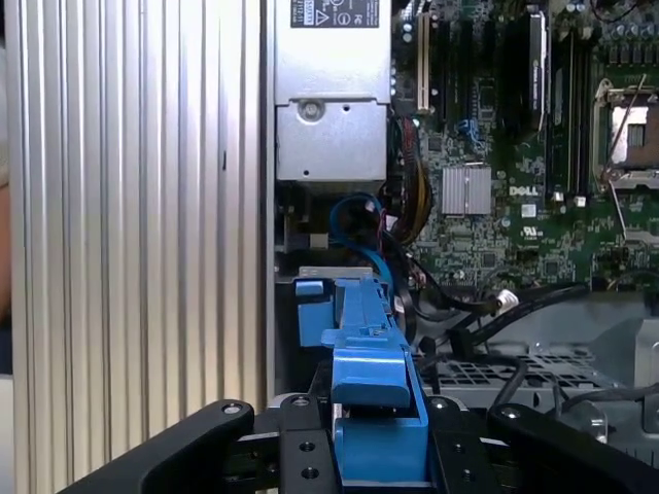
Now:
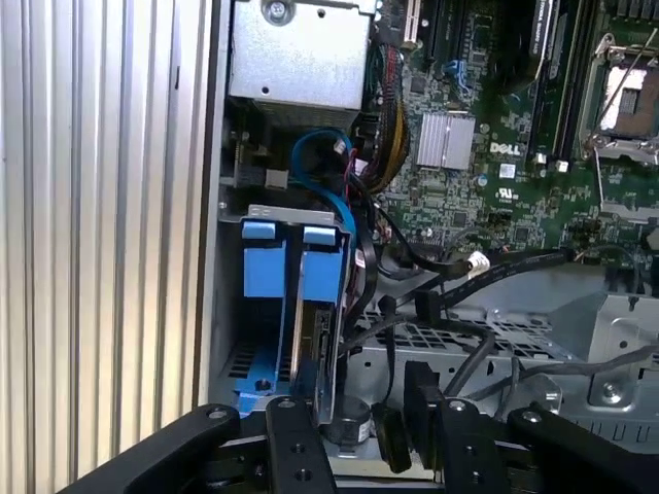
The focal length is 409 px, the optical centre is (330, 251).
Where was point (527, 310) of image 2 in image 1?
[569, 341]
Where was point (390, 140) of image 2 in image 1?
[415, 197]
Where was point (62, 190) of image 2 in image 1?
[132, 266]
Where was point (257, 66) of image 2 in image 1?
[298, 154]
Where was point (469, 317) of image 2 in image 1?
[511, 352]
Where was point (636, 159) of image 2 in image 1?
[653, 186]
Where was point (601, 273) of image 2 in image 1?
[639, 299]
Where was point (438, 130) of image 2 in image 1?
[458, 181]
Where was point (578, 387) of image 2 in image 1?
[629, 414]
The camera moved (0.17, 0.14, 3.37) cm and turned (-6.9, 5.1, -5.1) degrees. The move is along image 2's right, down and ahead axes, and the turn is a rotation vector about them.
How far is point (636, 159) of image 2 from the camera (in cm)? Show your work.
Same point in image 1: (653, 186)
Lens distortion: small
Corrected for the turn = (653, 186) rotated by (6.9, -5.1, 5.1) degrees = (610, 167)
Shift in x = 610 - 636 = -26 px
Pixels from centre = 610 - 330 = 280 px
Depth = (focal length * move right - pixels from centre * move ahead) / shift = (409 * 0.17 - 280 * 3.37) / (-26) = (69.53 - 943.6) / (-26) = -874.07 / (-26) = 33.6 cm
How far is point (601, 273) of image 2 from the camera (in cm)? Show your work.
Same point in image 1: (639, 299)
Lens distortion: small
Corrected for the turn = (639, 299) rotated by (6.9, -5.1, 5.1) degrees = (580, 272)
Shift in x = 580 - 601 = -21 px
Pixels from centre = 580 - 330 = 250 px
Depth = (focal length * move right - pixels from centre * move ahead) / shift = (409 * 0.17 - 250 * 3.37) / (-21) = (69.53 - 842.5) / (-21) = -772.97 / (-21) = 36.8 cm
